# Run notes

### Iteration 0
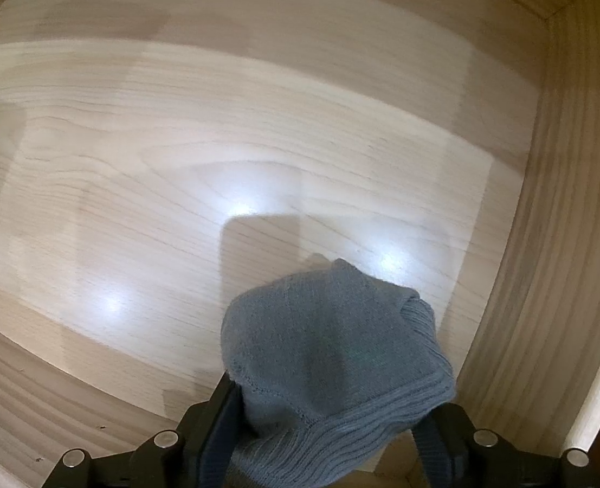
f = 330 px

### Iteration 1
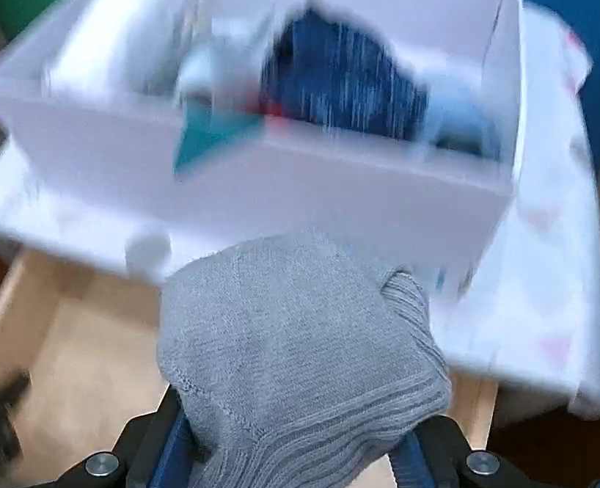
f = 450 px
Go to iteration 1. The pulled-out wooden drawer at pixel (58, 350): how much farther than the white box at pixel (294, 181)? roughly 187 millimetres
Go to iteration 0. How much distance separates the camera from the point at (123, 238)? roughly 134 millimetres
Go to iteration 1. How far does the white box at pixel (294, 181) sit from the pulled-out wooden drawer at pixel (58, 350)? roughly 321 millimetres
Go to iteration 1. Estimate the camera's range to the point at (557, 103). roughly 314 millimetres
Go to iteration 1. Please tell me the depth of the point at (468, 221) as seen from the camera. roughly 176 millimetres
